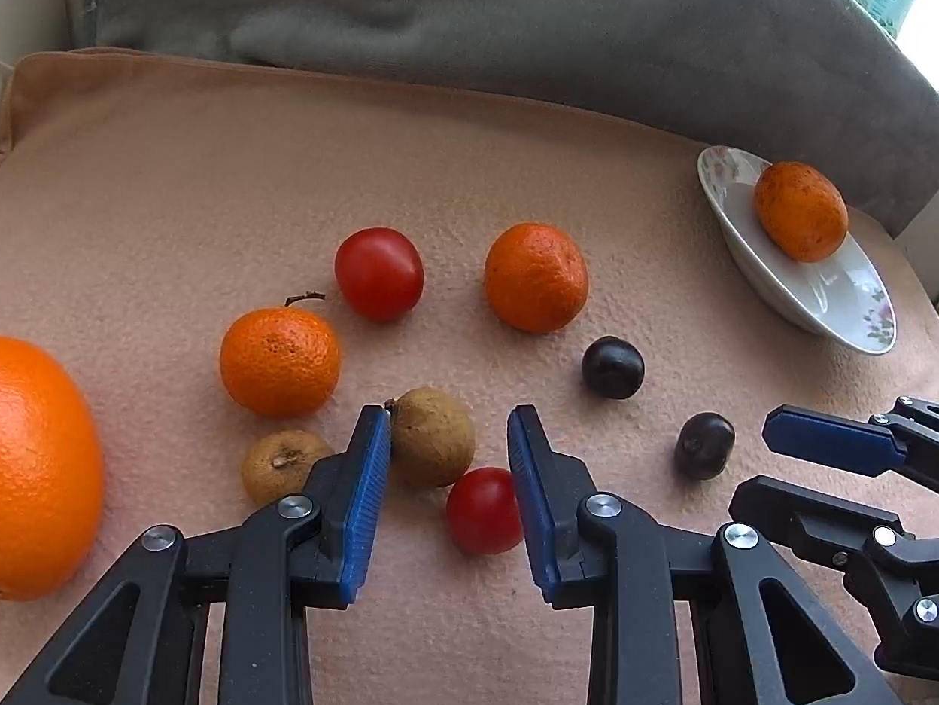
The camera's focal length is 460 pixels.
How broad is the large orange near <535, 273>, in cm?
4

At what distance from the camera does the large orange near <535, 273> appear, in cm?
16

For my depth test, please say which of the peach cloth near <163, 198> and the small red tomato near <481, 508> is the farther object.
peach cloth

